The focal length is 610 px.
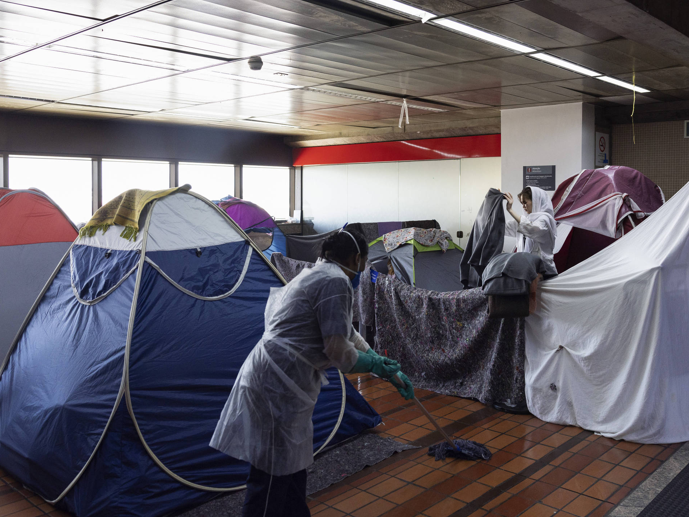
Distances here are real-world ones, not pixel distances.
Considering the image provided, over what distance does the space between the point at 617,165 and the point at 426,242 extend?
259 centimetres

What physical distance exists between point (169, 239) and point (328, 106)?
3903 millimetres

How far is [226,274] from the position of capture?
11.6 ft

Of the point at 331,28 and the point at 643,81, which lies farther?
the point at 643,81

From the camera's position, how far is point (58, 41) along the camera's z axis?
407cm

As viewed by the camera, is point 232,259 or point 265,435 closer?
point 265,435

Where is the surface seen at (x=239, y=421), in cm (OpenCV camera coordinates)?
(-39, 61, 230)

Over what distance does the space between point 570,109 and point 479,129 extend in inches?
68.9

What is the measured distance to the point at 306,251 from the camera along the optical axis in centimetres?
675

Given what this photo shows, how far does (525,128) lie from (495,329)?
10.7ft

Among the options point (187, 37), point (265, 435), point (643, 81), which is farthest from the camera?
point (643, 81)

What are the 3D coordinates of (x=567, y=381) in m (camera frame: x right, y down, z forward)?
(1.41, 0.78, 3.84)

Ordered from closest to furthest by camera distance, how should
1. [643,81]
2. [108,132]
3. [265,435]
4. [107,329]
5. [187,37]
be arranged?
[265,435], [107,329], [187,37], [643,81], [108,132]

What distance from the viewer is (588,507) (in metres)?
2.86

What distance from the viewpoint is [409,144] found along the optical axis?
29.3 ft

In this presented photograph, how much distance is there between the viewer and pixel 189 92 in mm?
6068

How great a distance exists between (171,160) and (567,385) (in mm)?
7061

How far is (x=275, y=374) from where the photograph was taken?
227 centimetres

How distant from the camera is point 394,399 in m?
4.45

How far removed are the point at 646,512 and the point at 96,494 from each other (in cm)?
249

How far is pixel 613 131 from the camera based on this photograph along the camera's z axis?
688cm

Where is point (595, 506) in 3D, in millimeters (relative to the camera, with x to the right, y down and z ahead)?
(1179, 1166, 2862)

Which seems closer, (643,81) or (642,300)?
(642,300)
